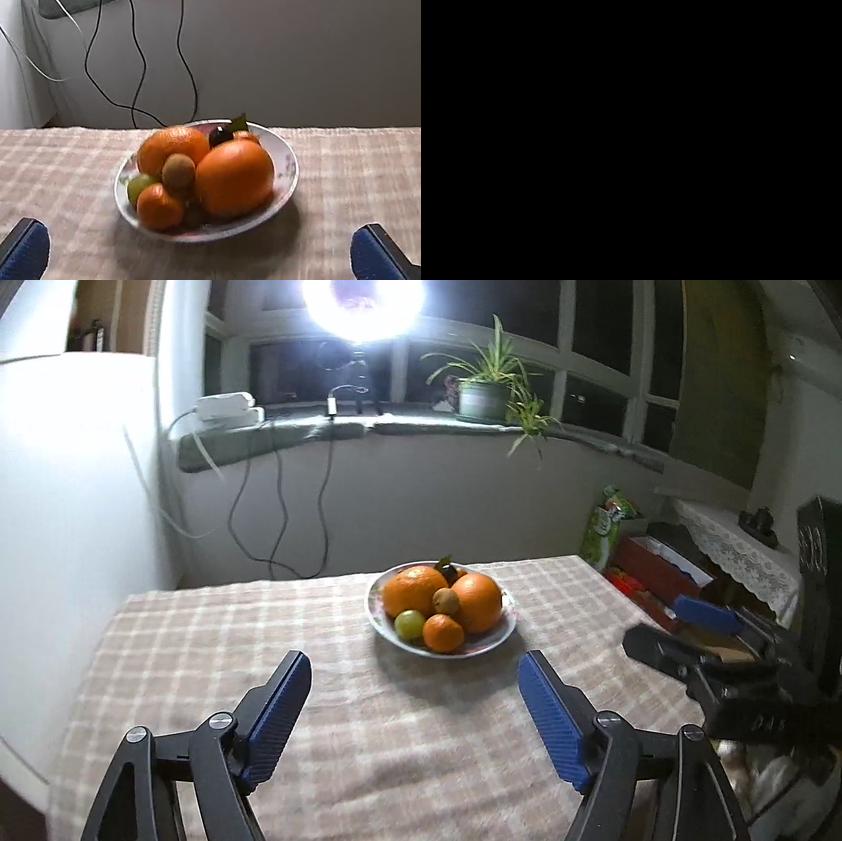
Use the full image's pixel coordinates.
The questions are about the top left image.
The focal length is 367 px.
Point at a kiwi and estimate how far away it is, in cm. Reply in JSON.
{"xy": [179, 171], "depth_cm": 30.3}
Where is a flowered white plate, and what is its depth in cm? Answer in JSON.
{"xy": [284, 161], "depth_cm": 35.2}
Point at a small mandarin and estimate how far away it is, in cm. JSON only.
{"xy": [159, 207], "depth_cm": 28.4}
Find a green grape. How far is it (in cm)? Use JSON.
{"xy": [140, 185], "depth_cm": 32.2}
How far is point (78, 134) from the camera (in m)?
0.52
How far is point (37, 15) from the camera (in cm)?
76.3
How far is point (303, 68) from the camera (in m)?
0.69
